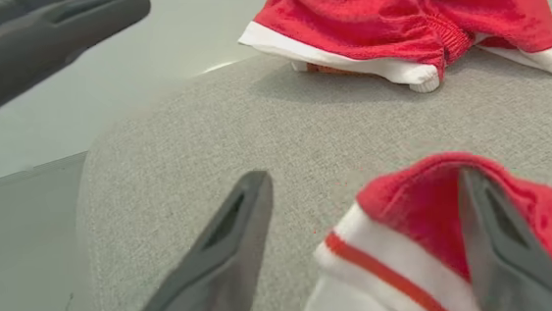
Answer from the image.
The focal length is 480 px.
**Question:** I'm wondering how far pixel column 321, row 55 is from pixel column 256, row 69. Give it in mm.
**Answer:** Approx. 111 millimeters.

**Question:** What's the additional depth of pixel column 35, row 216 compared with pixel column 256, row 69, in mm?
**Answer:** Approx. 425 millimeters.

**Question:** Depth-wise, pixel column 321, row 55 or pixel column 212, row 254: which comes first?
**Answer:** Pixel column 212, row 254.

**Question:** What is the distance between the camera and pixel column 218, row 262, in mm?
**Answer:** Approx. 87 millimeters.

